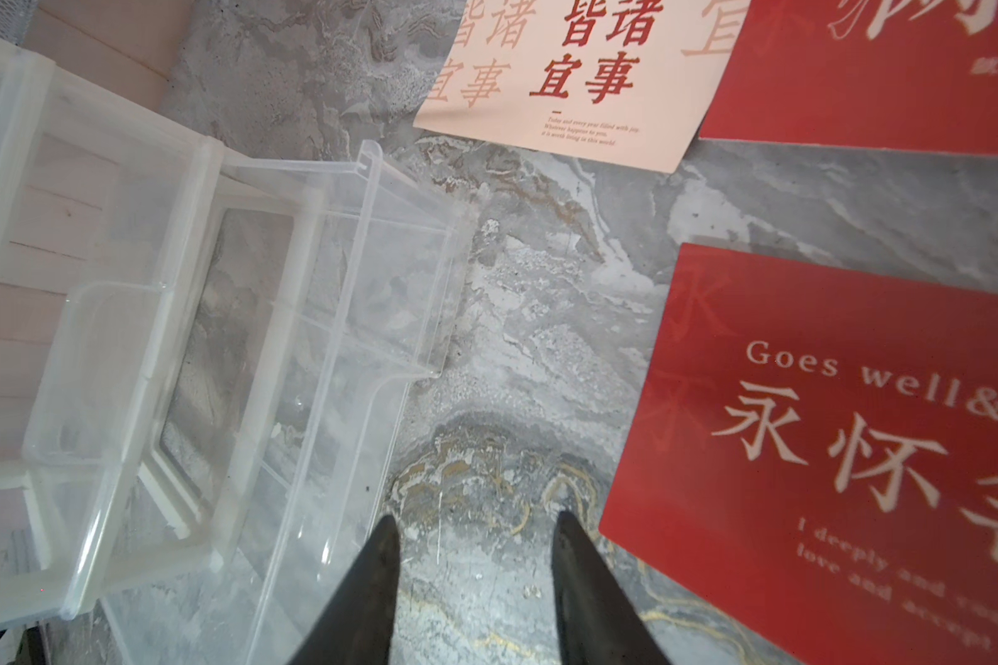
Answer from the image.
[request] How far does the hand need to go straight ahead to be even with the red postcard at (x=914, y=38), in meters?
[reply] 0.070 m
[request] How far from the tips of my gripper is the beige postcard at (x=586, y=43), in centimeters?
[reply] 17.9 cm
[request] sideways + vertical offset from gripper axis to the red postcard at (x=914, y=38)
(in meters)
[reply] right: 0.117 m / up: 0.096 m
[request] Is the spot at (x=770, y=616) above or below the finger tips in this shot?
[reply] below
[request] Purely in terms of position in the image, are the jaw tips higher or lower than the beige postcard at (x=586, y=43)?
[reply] lower
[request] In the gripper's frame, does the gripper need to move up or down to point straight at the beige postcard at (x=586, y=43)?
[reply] up
